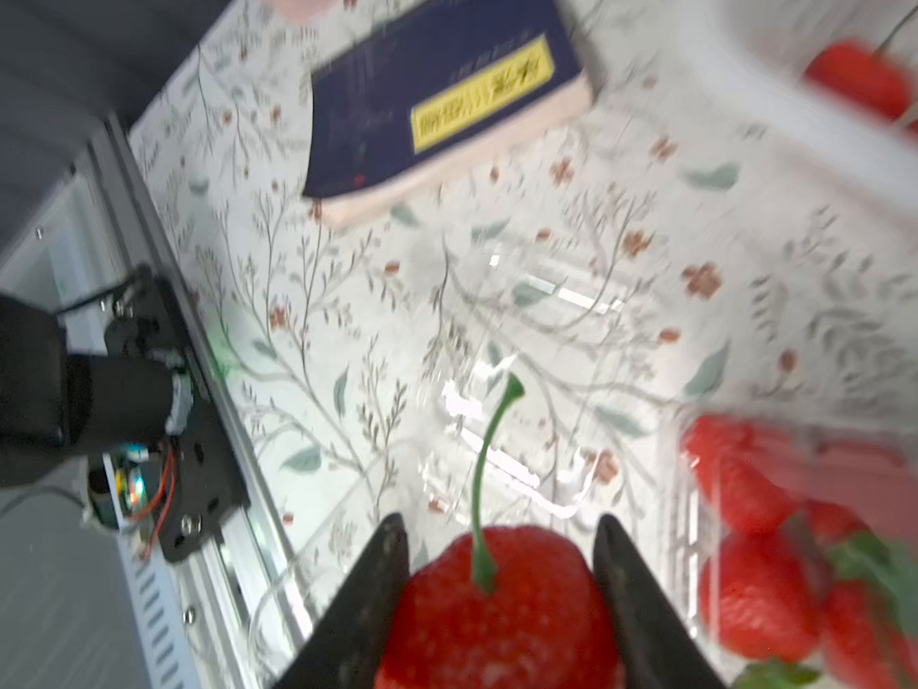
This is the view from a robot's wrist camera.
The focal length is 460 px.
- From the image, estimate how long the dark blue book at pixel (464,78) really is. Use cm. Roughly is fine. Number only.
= 18
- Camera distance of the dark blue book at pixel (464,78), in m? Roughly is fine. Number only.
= 0.28
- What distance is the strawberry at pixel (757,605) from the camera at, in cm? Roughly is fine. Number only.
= 16
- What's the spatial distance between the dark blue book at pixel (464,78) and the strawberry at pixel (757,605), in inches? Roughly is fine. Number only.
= 11
